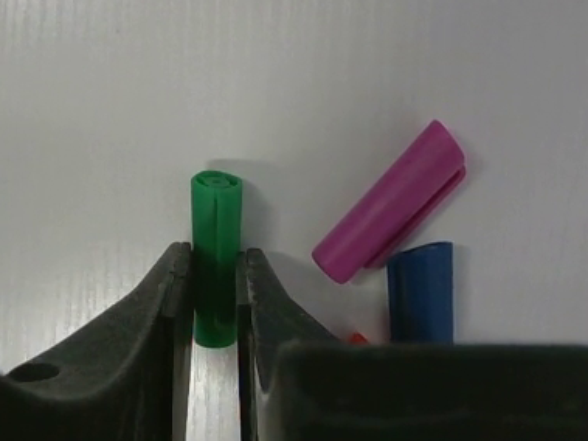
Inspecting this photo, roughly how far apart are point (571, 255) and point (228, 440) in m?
0.095

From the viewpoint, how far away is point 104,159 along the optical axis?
0.149m

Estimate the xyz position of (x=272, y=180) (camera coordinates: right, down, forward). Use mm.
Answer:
(-5, -10, 147)

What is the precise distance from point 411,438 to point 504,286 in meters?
0.123

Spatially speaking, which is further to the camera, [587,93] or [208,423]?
[208,423]

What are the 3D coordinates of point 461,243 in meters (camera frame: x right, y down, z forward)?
(0.039, 0.005, 0.146)

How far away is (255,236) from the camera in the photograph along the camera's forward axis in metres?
0.150

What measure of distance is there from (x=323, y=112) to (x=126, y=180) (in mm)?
52

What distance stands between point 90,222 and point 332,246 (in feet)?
0.202

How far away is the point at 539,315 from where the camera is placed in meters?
0.148

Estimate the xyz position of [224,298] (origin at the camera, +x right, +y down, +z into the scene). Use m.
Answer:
(-0.017, 0.019, 0.146)

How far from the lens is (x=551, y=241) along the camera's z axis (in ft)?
0.476

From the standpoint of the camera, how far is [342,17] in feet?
0.456

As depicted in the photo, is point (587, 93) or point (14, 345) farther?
point (14, 345)

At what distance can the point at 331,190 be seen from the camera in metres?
0.146

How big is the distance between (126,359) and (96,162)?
0.083 metres

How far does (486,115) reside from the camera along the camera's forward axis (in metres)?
0.141

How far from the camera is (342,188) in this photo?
146 millimetres

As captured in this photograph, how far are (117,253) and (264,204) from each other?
4.0 cm

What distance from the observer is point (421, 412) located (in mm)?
33
